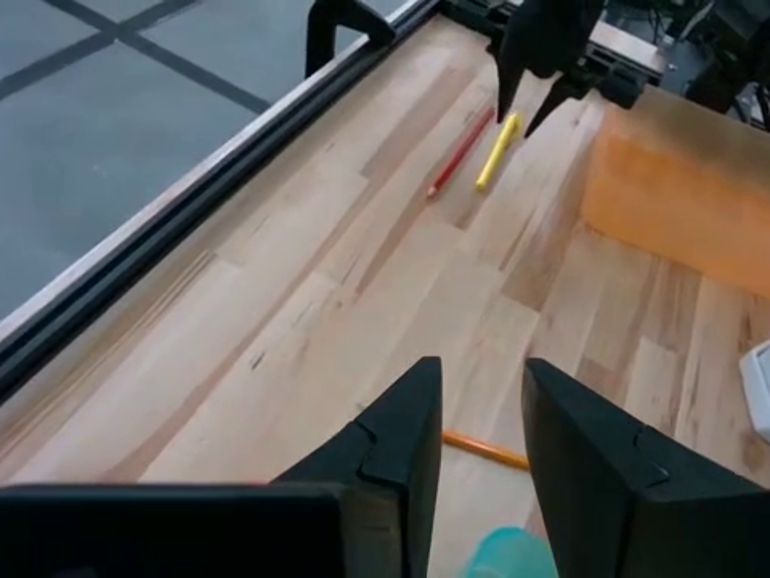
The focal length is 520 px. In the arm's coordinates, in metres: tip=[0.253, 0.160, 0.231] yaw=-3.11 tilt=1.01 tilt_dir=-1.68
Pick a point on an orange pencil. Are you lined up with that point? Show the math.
Orange pencil: at (459, 440)
Where the gripper would land, going straight down: (374, 573)
Offset right in the picture ≈ 0.052 m
Offset up in the picture ≈ 0.083 m
Picture right, in the arm's axes = (cos(yaw), sin(yaw)) = (cos(-3.11), sin(-3.11)) = (-1.000, -0.032)
Picture up, in the arm's axes = (-sin(yaw), cos(yaw)) = (0.032, -1.000)
Move = offset right · picture right + offset up · picture up = 0.052 · (-1.000, -0.032) + 0.083 · (0.032, -1.000) = (-0.049, -0.085) m
Target = tip + move = (0.253, 0.160) + (-0.049, -0.085) = (0.204, 0.075) m
Length of the move = √((-0.049)² + (-0.085)²) = 0.098 m
Lined up (within 0.02 m)? 0.098 ≥ 0.02, so no
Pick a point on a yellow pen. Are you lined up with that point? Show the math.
Yellow pen: at (491, 162)
Where the gripper would land, going straight down: (374, 573)
Offset right in the picture ≈ 0.088 m
Offset up in the picture ≈ 0.371 m
Picture right, in the arm's axes = (cos(yaw), sin(yaw)) = (cos(-3.11), sin(-3.11)) = (-1.000, -0.032)
Picture up, in the arm's axes = (-sin(yaw), cos(yaw)) = (0.032, -1.000)
Move = offset right · picture right + offset up · picture up = 0.088 · (-1.000, -0.032) + 0.371 · (0.032, -1.000) = (-0.076, -0.374) m
Target = tip + move = (0.253, 0.160) + (-0.076, -0.374) = (0.177, -0.214) m
Length of the move = √((-0.076)² + (-0.374)²) = 0.382 m
Lined up (within 0.02 m)? 0.382 ≥ 0.02, so no
